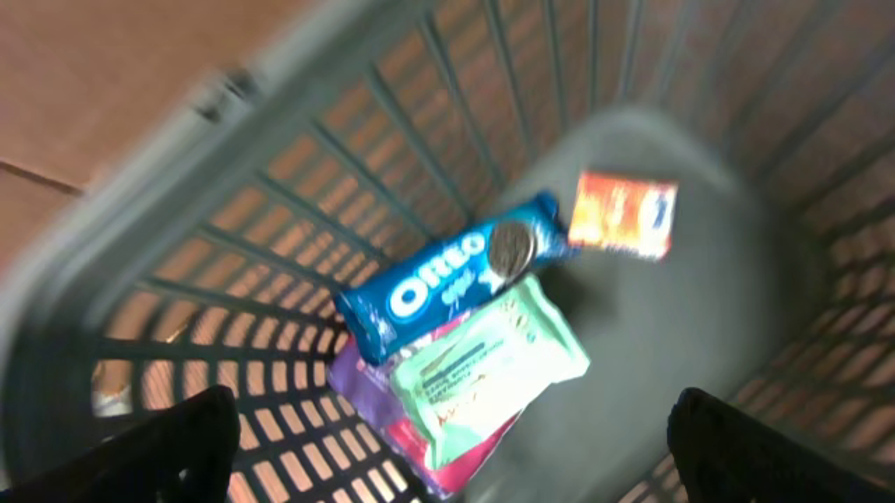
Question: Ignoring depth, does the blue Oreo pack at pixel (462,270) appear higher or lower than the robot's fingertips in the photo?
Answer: higher

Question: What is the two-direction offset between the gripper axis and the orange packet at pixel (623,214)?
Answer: right by 13.4 centimetres, down by 5.7 centimetres

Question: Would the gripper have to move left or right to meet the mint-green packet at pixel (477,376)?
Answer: right

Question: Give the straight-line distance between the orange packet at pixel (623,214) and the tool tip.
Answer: 29.9 centimetres

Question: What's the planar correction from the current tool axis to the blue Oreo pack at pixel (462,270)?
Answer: right by 0.8 centimetres, down by 9.2 centimetres

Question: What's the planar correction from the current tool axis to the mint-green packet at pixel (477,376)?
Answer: right by 1.7 centimetres, down by 13.2 centimetres

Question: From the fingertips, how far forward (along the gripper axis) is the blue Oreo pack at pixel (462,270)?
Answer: 23.3 centimetres

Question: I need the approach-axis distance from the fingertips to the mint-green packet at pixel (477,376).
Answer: 16.1 centimetres

